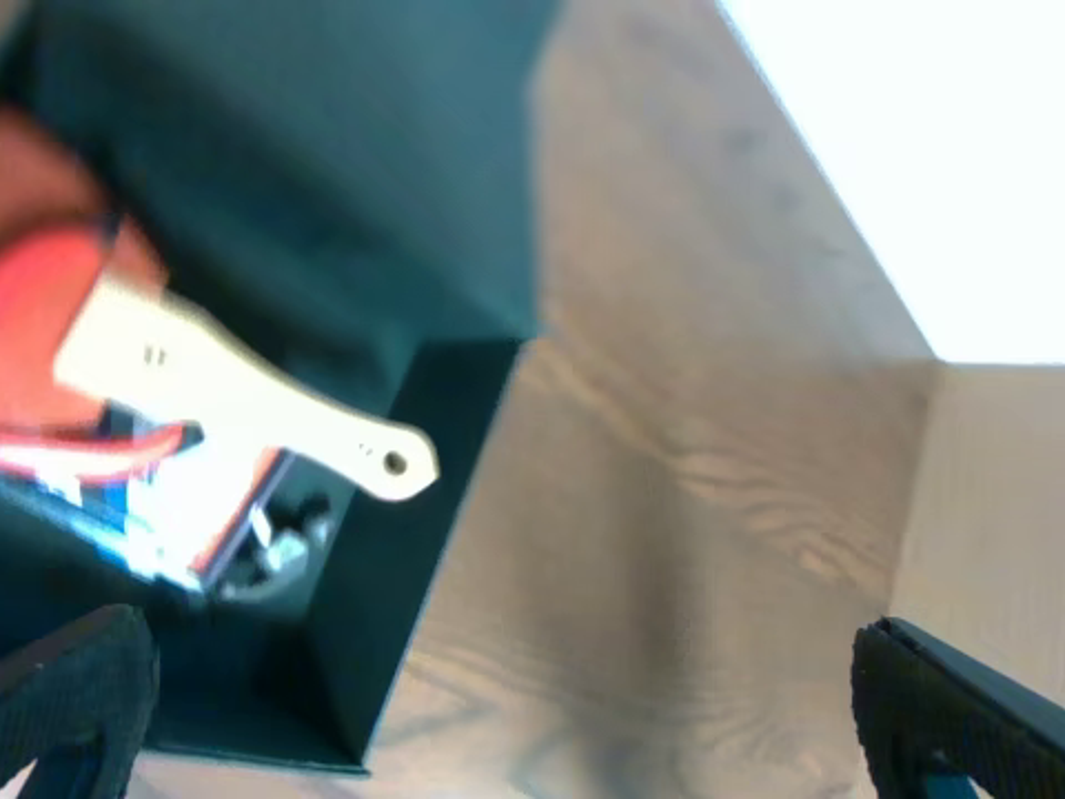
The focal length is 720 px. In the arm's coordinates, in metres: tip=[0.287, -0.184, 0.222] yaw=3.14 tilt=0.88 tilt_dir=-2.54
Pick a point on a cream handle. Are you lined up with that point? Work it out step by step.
Cream handle: pixel (236, 389)
Going straight down, the gripper lands at: (77, 500)
Offset right in the image ≈ 0.039 m
Offset up in the image ≈ 0.037 m
Image right, in the arm's axes = (cos(yaw), sin(yaw)) = (cos(3.14), sin(3.14)) = (-1.000, 0.002)
Image up, in the arm's axes = (-sin(yaw), cos(yaw)) = (-0.002, -1.000)
Move = offset right * image right + offset up * image up = 0.039 * (-1.000, 0.002) + 0.037 * (-0.002, -1.000) = (-0.039, -0.037) m
Goal = tip + move = (0.287, -0.184) + (-0.039, -0.037) = (0.248, -0.221) m
Distance to move = sqrt((-0.039)^2 + (-0.037)^2) = 0.054 m
Lined up (within 0.02 m)? 0.054 >= 0.02, so no
